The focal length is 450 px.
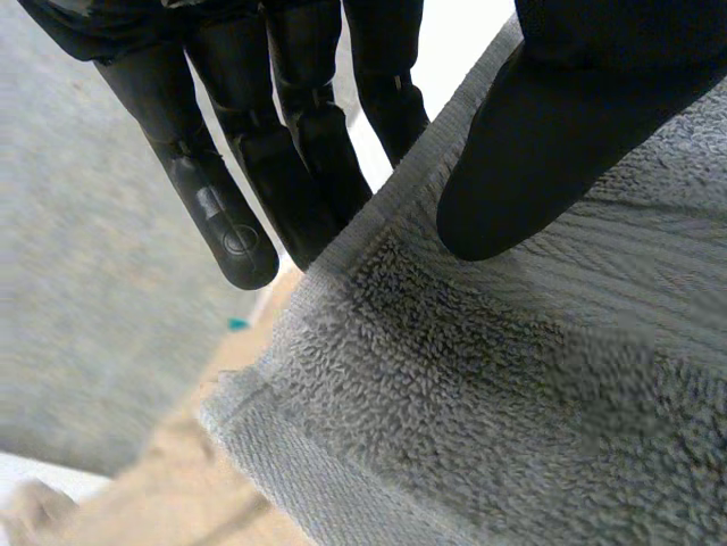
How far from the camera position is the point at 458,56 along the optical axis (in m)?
0.43

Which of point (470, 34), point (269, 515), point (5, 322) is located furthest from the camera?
point (5, 322)

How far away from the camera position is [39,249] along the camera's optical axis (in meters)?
0.53

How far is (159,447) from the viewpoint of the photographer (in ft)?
1.04

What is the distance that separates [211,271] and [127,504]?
35.6cm

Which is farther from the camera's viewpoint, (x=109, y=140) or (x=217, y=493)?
(x=109, y=140)

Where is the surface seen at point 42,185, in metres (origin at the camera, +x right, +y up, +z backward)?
(-0.383, 0.108, -0.525)

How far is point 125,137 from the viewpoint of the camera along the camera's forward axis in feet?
1.82

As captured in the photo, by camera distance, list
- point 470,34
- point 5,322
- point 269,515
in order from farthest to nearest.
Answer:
point 5,322
point 470,34
point 269,515

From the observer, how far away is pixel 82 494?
537 mm

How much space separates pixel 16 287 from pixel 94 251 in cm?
9.3

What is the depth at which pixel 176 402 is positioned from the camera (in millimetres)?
621

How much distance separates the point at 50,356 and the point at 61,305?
0.07 m

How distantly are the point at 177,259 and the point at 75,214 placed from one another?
0.424 feet

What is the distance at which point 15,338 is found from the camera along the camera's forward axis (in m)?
0.54

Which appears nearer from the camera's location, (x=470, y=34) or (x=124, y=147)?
(x=470, y=34)

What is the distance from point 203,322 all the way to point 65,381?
0.18 m

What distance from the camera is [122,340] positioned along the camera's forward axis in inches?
22.95

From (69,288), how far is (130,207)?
124 mm

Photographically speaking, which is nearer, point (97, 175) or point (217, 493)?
point (217, 493)

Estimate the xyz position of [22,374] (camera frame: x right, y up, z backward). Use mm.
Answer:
(-420, -120, -542)

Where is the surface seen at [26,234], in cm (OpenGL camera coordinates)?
(-40.2, 5.0, -52.5)

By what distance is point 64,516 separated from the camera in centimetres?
33.4
